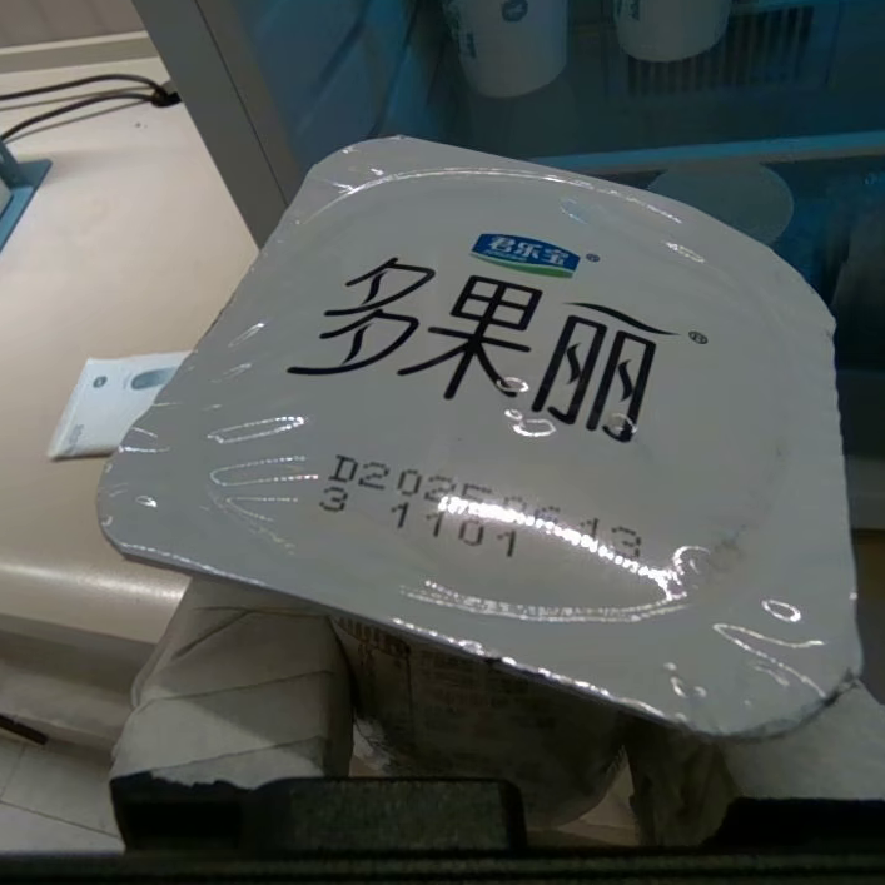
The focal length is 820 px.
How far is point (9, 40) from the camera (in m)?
1.026
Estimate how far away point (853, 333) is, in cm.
37.8
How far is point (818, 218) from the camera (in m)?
0.387
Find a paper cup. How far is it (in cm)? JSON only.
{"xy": [523, 50], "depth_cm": 39.6}
